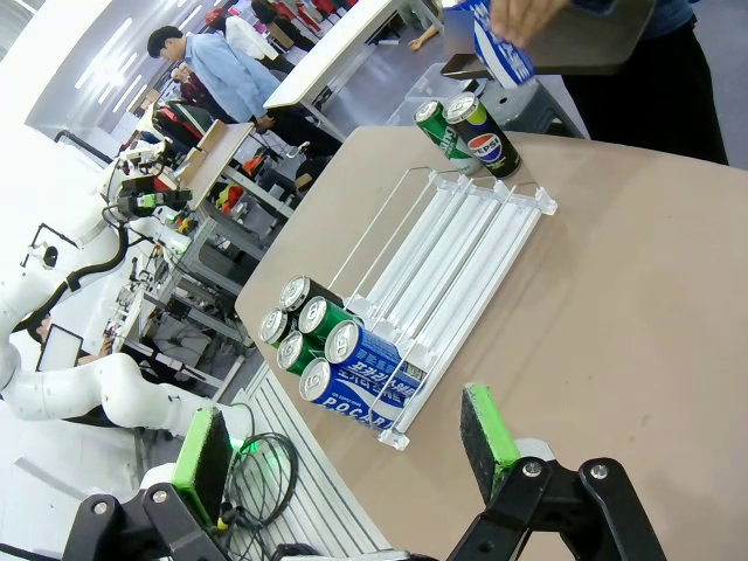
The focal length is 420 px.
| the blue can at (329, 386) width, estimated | 47 mm |
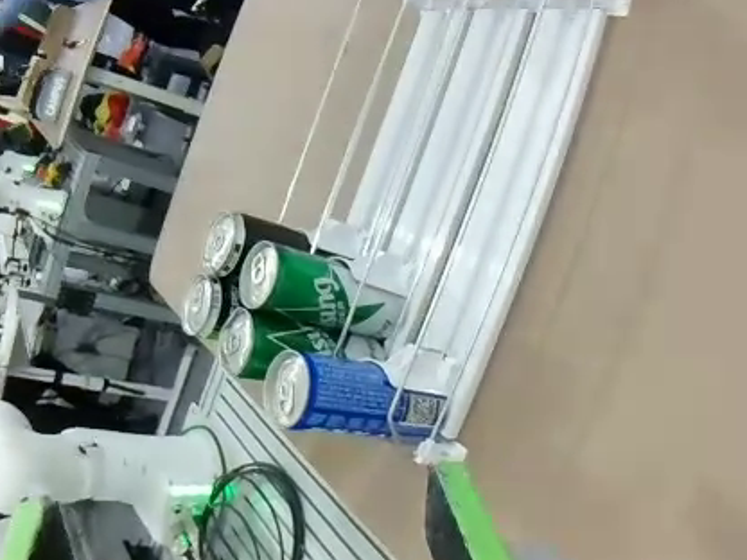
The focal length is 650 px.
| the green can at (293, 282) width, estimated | 53 mm |
